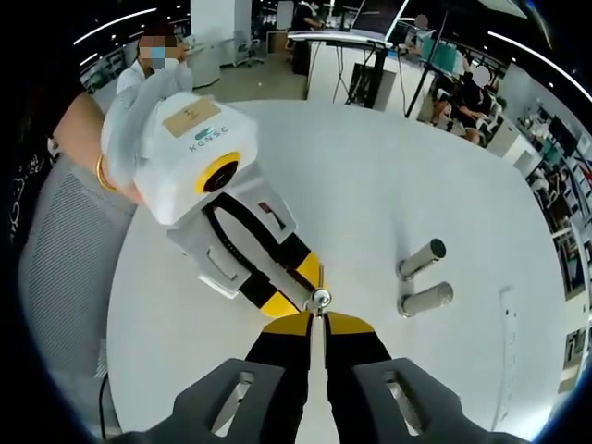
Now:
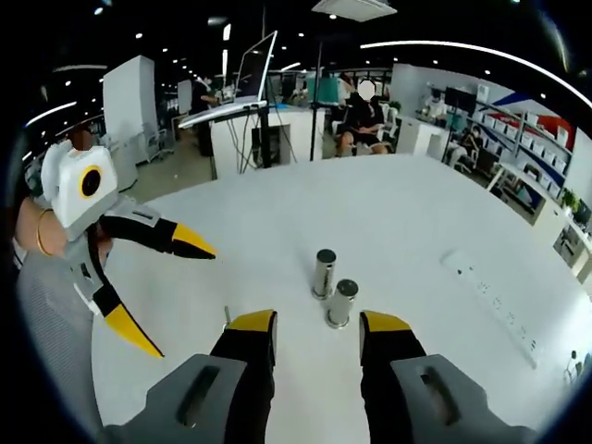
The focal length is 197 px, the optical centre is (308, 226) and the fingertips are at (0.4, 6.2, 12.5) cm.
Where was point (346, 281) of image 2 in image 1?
[446, 284]
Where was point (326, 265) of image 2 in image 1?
[433, 257]
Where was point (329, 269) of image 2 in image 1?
[433, 262]
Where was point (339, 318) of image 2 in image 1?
[414, 310]
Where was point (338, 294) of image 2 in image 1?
[434, 292]
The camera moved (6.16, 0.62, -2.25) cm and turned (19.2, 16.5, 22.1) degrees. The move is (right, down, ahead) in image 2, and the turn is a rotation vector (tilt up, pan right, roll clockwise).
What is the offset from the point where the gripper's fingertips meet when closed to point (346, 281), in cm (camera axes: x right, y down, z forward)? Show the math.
In image 1: (446, 284)
Lens distortion: too large to triangulate
Depth by eye ≈ 16.4 cm
Right of the camera ≈ 3.3 cm
Down from the camera ≈ 4.8 cm
From the fingertips = (right, down, depth) - fingertips = (3.3, 4.8, 16.4) - (0.4, 6.2, 12.5) = (2.9, -1.4, 3.9) cm
Would the fingertips close on that exact spot? no
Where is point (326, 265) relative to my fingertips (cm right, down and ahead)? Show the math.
In image 1: (433, 257)
Lens distortion: too large to triangulate
Depth by eye ≈ 18.4 cm
Right of the camera = (x - centre x) × depth / focal length = (326 - 308) × 18.4 / 197 = 1.7 cm
Down from the camera = (y - centre y) × depth / focal length = (265 - 226) × 18.4 / 197 = 3.6 cm
From the fingertips = (right, down, depth) - fingertips = (1.7, 3.6, 18.4) - (0.4, 6.2, 12.5) = (1.3, -2.6, 5.9) cm
Would the fingertips close on that exact spot? no
